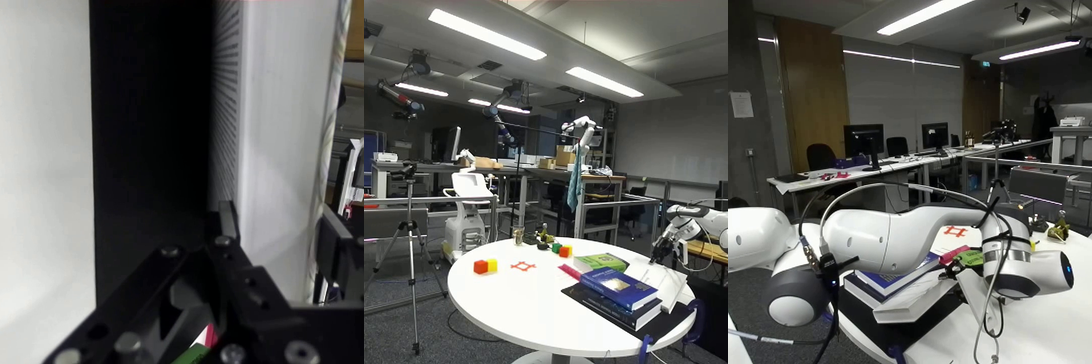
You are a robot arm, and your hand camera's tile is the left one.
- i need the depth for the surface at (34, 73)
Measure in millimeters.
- 166 mm
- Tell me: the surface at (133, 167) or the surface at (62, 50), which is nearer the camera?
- The surface at (62, 50)
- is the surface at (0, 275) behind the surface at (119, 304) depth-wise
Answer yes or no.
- Yes
